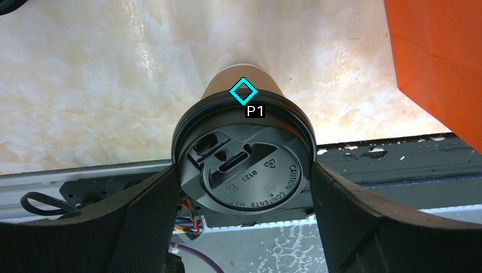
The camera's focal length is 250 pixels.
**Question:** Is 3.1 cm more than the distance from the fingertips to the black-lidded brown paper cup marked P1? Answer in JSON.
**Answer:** {"value": false}

